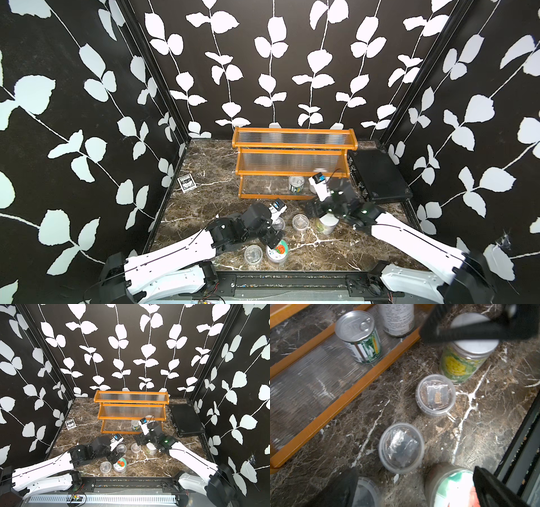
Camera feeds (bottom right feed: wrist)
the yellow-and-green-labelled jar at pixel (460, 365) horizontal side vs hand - right
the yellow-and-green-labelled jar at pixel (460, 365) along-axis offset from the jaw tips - 167 millimetres
